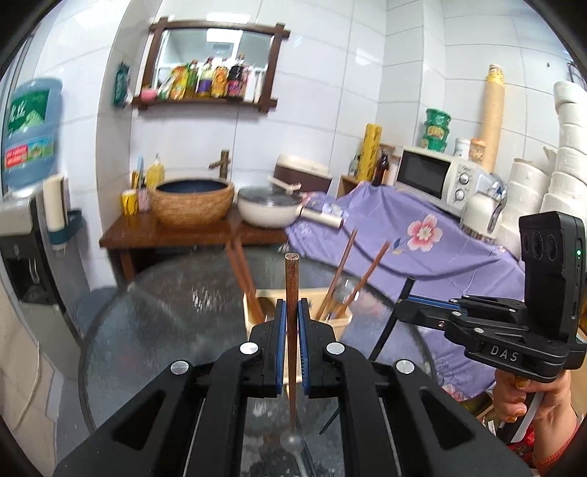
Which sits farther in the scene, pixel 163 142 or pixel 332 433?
pixel 163 142

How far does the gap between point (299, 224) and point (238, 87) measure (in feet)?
2.40

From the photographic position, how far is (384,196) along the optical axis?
104.3cm

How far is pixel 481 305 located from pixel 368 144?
4.097 feet

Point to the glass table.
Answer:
(153, 312)

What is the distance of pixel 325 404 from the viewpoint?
30.7 cm

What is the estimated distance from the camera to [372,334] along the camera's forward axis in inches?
18.57

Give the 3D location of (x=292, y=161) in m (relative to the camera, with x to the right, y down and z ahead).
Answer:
(-0.002, -0.419, 1.048)

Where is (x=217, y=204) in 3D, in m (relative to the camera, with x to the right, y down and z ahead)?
(-0.295, -0.165, 0.837)

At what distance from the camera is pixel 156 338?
14.38 inches

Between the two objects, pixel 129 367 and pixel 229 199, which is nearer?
pixel 129 367

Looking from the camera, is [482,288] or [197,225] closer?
[482,288]

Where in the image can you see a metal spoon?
(292,440)

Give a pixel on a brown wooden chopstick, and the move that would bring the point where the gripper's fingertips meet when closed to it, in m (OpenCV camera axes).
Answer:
(291,279), offset (-0.001, -0.018, -0.015)

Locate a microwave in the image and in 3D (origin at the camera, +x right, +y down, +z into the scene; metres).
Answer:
[436,179], at (0.651, -0.304, 0.837)

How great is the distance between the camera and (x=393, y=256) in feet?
2.79

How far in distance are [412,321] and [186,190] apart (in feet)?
3.60

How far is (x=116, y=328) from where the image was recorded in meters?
0.35

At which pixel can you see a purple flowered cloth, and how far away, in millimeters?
[421,242], 804 millimeters

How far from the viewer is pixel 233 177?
3.873ft

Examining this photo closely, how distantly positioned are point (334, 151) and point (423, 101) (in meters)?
0.65

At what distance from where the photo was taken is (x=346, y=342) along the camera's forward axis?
0.44 meters
